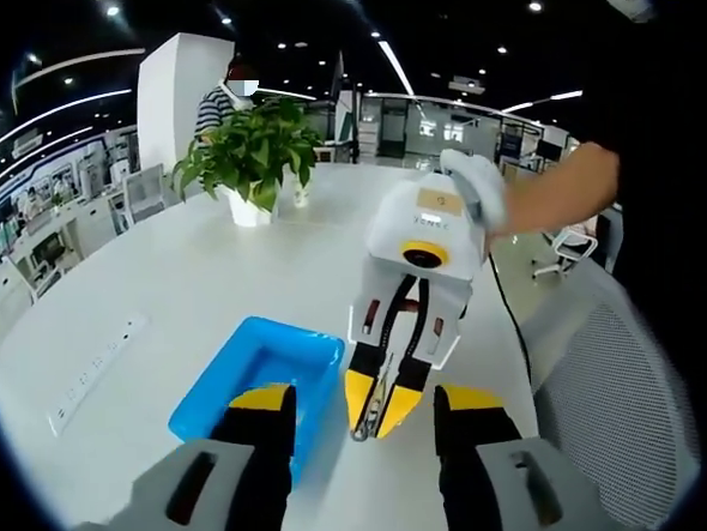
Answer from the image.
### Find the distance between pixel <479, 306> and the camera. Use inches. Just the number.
15.0

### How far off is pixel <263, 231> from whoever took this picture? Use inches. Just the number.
24.5

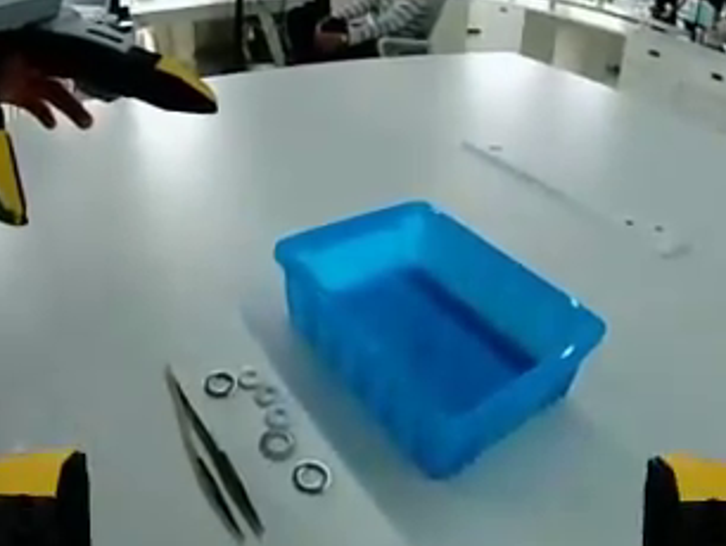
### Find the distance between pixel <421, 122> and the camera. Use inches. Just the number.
26.0

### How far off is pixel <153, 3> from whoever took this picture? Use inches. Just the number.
87.1

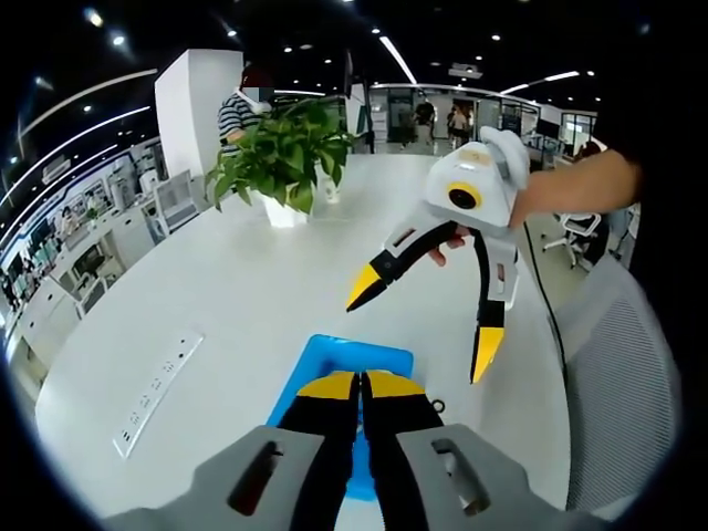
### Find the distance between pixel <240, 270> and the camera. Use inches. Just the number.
18.9

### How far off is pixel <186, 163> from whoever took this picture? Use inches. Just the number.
87.9

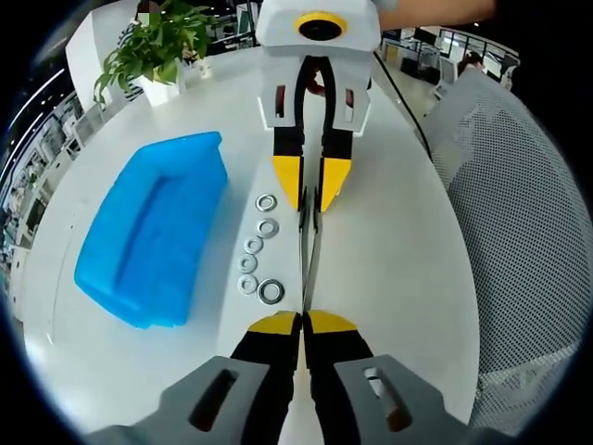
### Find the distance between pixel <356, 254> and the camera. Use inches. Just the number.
5.7

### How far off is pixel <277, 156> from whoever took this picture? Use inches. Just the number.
5.4

